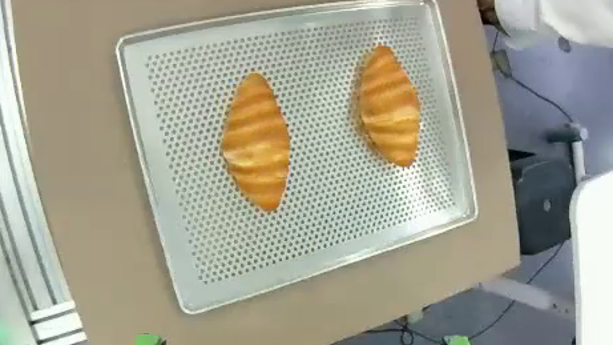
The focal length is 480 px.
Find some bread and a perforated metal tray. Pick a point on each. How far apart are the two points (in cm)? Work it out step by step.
Bread: at (254, 143), depth ~ 48.7 cm
Perforated metal tray: at (351, 207), depth ~ 57.8 cm
Difference across the image ~ 12.5 cm
Depth difference = 57.8 - 48.7 = 9.1 cm
Total distance = sqrt(difference across the image**2 + depth difference**2) = sqrt(12.5**2 + 9.1**2) = 15.5 cm
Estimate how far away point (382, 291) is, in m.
0.605
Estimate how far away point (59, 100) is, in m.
0.458
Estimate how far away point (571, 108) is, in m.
1.932
